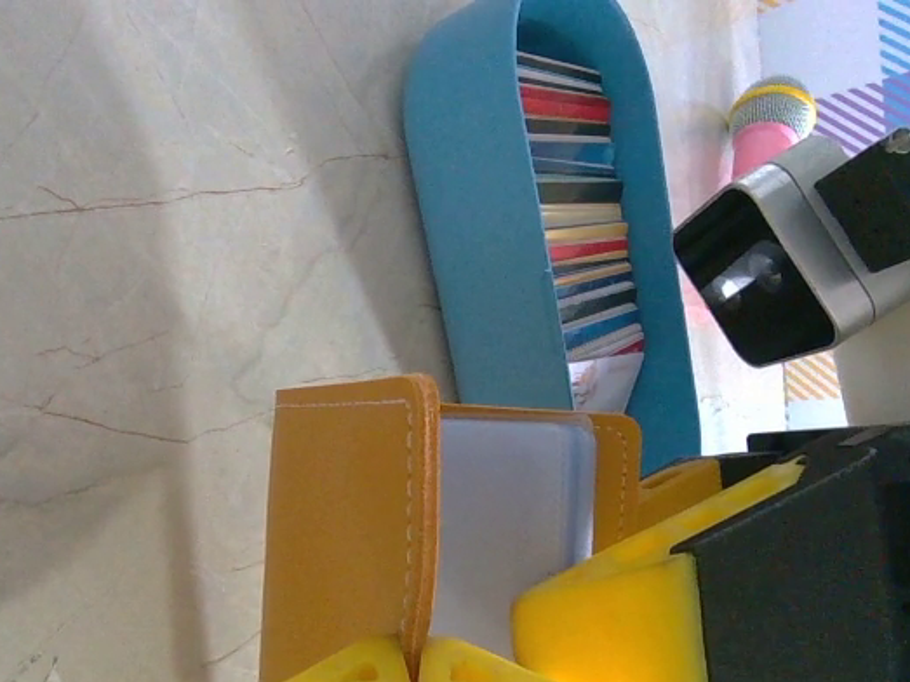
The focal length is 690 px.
Question: From the camera's view, which side of the cards located at (585, 228) should I push, right or left, to slide it toward the wallet located at (341, 524)? Return JSON.
Answer: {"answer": "right"}

Question: From the camera's view, which side of the cards located at (585, 228) should you push, right or left, to slide it away from the wallet located at (341, 524)? Return JSON.
Answer: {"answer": "left"}

